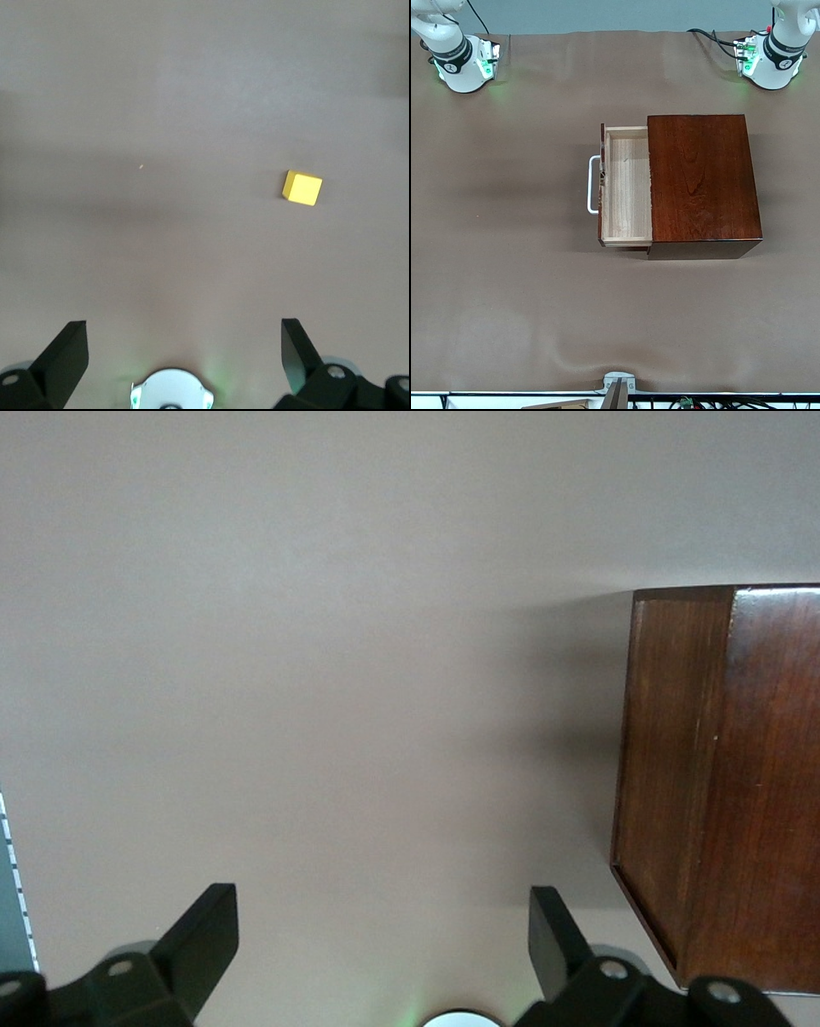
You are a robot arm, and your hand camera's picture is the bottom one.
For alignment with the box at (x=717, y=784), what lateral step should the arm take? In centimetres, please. 25.0 right
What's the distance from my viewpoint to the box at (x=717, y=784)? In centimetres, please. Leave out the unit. 38.8
